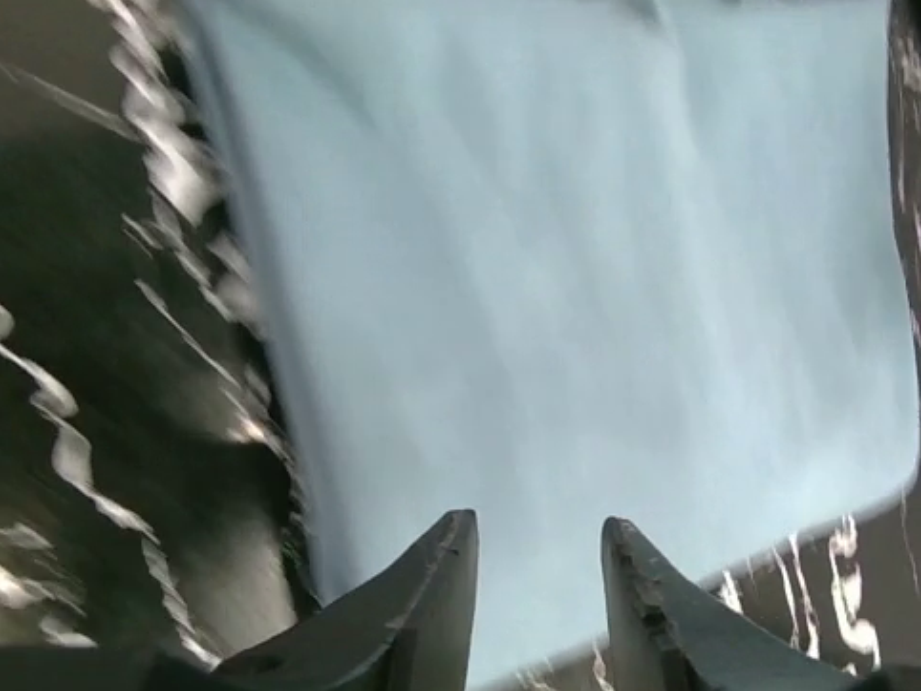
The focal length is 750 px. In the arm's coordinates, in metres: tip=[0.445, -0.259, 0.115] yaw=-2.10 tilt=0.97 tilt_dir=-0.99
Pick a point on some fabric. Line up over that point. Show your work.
Fabric: at (566, 233)
Where the gripper would land: (396, 500)
Error right in the image ≈ 0.052 m
Error up in the image ≈ 0.080 m
Image right, in the arm's axes = (cos(yaw), sin(yaw)) = (cos(-2.10), sin(-2.10)) = (-0.505, -0.863)
Image up, in the arm's axes = (-sin(yaw), cos(yaw)) = (0.863, -0.505)
Move = error right × image right + error up × image up = 0.052 × (-0.505, -0.863) + 0.080 × (0.863, -0.505) = (0.043, -0.085) m
Goal = tip + move = (0.445, -0.259) + (0.043, -0.085) = (0.488, -0.344) m
Distance to move = √(0.043² + (-0.085)²) = 0.095 m
Lined up before the move (within 0.02 m)? 0.095 ≥ 0.02, so no
